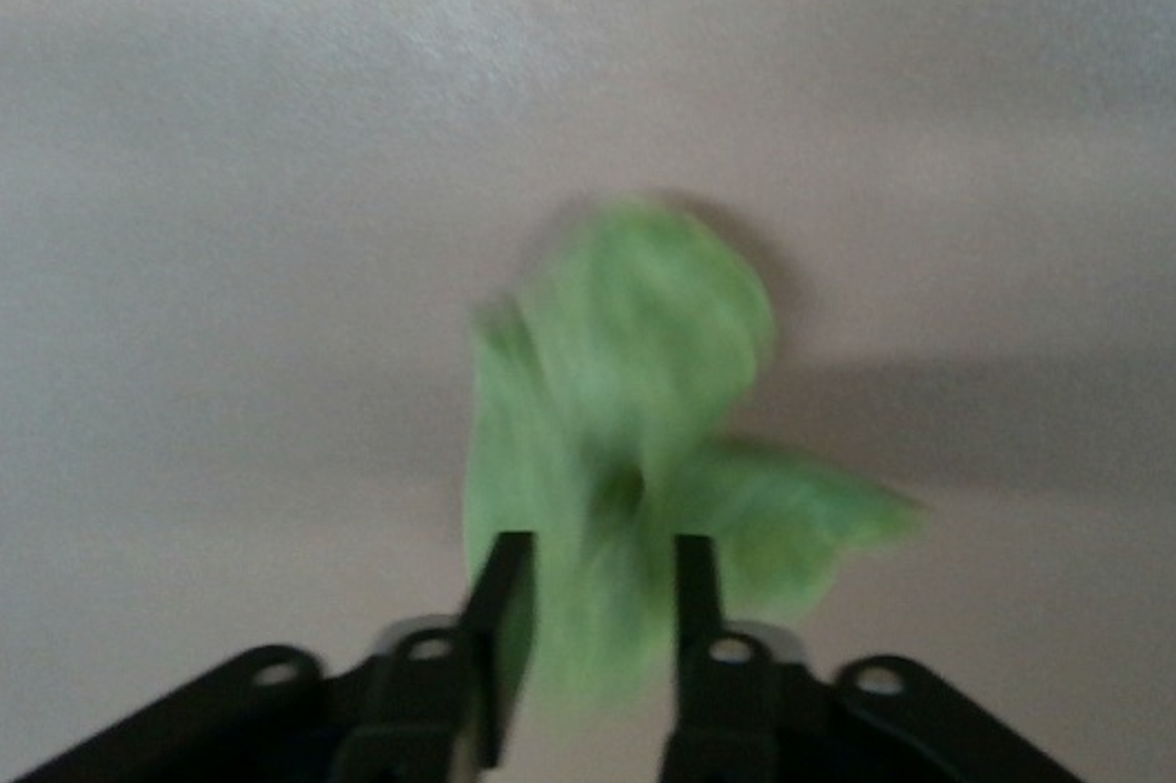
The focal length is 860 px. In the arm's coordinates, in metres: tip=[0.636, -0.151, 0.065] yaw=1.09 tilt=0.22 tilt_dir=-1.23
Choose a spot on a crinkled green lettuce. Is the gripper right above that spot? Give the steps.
Crinkled green lettuce: at (624, 387)
Going straight down, the gripper lands at: (641, 492)
Gap right in the image ≈ -0.004 m
Gap up in the image ≈ 0.026 m
Image right, in the arm's axes = (cos(yaw), sin(yaw)) = (cos(1.09), sin(1.09)) = (0.462, 0.887)
Image up, in the arm's axes = (-sin(yaw), cos(yaw)) = (-0.887, 0.462)
Move = gap right × image right + gap up × image up = -0.004 × (0.462, 0.887) + 0.026 × (-0.887, 0.462) = (-0.025, 0.008) m
Goal = tip + move = (0.636, -0.151) + (-0.025, 0.008) = (0.611, -0.143) m
Distance to move = √((-0.025)² + 0.008²) = 0.026 m
Lined up (within 0.02 m)? 0.026 ≥ 0.02, so no
